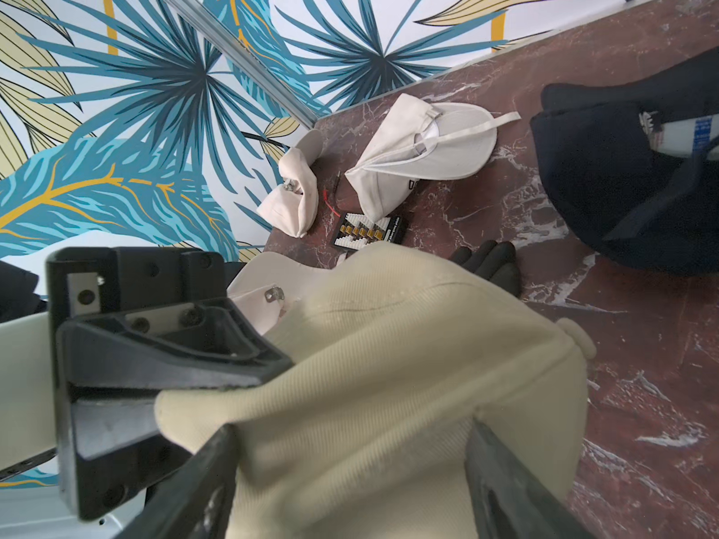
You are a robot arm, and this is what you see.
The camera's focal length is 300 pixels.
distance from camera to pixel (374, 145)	50.2cm.
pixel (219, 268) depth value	16.1cm.
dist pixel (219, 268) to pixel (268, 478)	10.4cm.
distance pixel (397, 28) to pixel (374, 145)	20.2cm.
